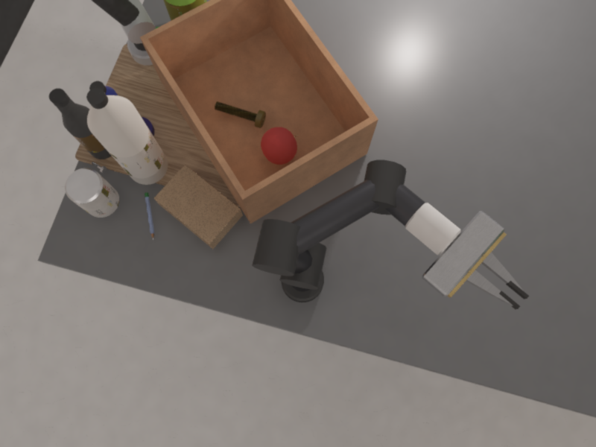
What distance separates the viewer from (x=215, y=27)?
44.97 inches

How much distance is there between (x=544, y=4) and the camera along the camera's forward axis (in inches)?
50.21

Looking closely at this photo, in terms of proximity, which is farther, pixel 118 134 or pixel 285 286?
pixel 285 286

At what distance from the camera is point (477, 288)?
1098 millimetres

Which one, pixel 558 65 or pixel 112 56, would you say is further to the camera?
pixel 112 56

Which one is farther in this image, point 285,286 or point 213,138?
point 213,138

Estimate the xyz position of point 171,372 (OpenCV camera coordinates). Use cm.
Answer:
(-45.4, 53.7, 190.6)

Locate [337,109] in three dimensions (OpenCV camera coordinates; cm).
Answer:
(8.6, -24.6, 114.8)

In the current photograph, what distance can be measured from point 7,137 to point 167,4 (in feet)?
4.531

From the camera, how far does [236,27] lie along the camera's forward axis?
118.1cm

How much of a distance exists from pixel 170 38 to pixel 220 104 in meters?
0.168

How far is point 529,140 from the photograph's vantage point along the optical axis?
1.184 m

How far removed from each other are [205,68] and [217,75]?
0.033 metres

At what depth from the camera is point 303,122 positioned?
1.188 m

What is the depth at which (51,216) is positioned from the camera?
6.749 feet

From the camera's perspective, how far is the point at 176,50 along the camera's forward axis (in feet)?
3.720

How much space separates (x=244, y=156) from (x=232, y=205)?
0.136 m

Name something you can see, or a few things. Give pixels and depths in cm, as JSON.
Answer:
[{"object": "box", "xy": [199, 206], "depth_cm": 109.0}, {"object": "bottle", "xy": [77, 123], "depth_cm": 101.7}]
